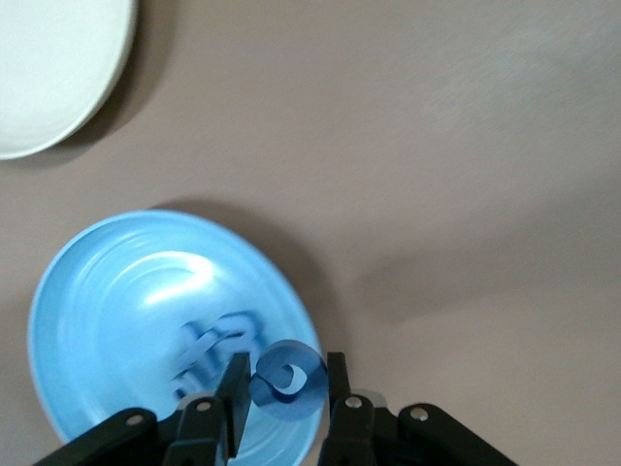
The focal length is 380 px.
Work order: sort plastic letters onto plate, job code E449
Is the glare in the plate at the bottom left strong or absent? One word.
Strong
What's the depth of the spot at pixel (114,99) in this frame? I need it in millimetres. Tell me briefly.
The spot at pixel (114,99) lies at roughly 242 mm from the camera.
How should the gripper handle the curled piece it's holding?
Keep a light, steady grip so the thin piece doesn't bend or slip out.
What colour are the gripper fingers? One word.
Black
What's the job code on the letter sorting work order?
The job code is E449.
